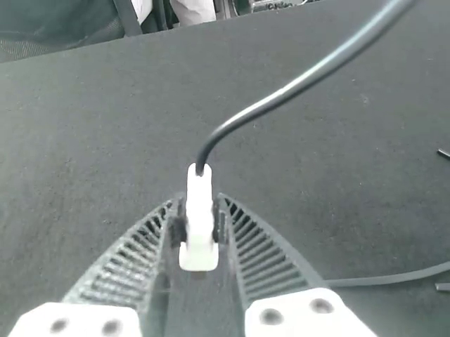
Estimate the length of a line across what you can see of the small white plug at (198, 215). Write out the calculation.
True size ~ 4.1 cm
Endpoints: (198, 175), (198, 271)
Apparent size = 271 - 175 = 96 px
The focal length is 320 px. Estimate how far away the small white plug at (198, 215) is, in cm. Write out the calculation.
Depth = focal length * true size / apparent size = 320 * 4.1 / 96 = 13.7 cm
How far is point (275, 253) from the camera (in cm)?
9.9
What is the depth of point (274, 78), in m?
0.32
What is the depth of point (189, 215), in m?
0.13
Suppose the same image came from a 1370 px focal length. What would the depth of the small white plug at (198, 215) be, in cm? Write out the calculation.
Depth = focal length * true size / apparent size = 1370 * 4.1 / 96 = 58.5 cm
